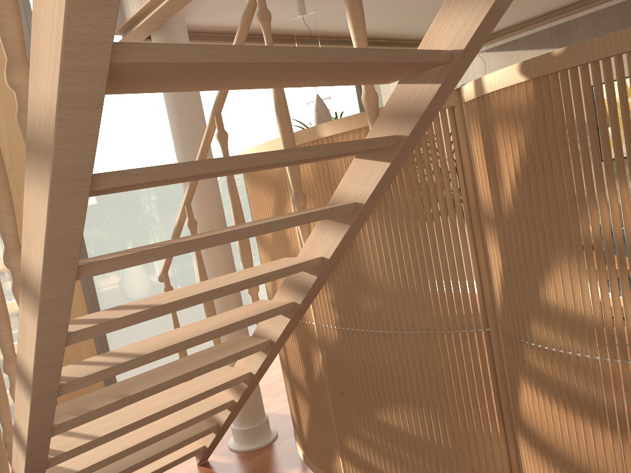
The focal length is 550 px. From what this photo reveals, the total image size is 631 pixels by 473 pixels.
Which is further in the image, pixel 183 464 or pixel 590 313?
pixel 183 464

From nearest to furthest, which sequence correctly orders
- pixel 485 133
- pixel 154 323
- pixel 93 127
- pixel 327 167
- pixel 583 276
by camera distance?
1. pixel 93 127
2. pixel 583 276
3. pixel 485 133
4. pixel 327 167
5. pixel 154 323

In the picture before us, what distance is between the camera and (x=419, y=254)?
184 cm

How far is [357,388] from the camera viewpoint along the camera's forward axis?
2.14m

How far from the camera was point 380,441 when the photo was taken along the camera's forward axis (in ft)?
6.89

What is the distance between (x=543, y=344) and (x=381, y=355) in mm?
633

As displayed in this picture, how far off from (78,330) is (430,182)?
113 cm

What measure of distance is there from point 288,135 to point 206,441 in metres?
1.83

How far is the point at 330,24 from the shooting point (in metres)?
3.72

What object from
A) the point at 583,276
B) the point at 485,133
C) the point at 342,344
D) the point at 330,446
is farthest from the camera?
the point at 330,446

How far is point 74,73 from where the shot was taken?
0.77 m

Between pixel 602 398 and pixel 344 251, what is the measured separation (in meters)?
0.87

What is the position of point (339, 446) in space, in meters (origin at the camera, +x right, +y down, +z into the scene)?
(0.10, 0.88, 2.30)

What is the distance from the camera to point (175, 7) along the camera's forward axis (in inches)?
105

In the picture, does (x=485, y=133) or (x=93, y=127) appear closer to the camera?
(x=93, y=127)

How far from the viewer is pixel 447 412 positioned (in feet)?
6.22

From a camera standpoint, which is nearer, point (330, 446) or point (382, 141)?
point (382, 141)

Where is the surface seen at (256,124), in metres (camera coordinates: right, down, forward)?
(-0.59, -1.11, 5.43)

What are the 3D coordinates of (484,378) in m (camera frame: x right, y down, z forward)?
(0.56, 0.47, 1.82)

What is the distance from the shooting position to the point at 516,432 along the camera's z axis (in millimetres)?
1783

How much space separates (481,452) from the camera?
1863mm

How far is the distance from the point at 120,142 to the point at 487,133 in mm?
3685

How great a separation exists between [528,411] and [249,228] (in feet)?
3.37
